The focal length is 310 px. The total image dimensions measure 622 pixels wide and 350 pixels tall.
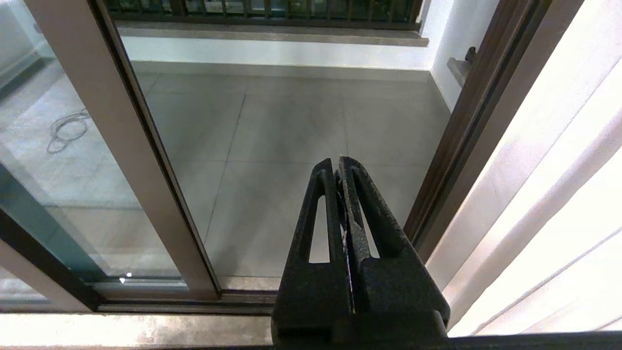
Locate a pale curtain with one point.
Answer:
[559,195]

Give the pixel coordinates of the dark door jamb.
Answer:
(467, 121)

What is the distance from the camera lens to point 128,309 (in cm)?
121.2

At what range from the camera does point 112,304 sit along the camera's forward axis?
1.23 metres

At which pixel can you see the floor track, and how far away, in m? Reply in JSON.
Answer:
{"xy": [194, 308], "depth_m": 1.186}

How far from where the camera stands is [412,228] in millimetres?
777
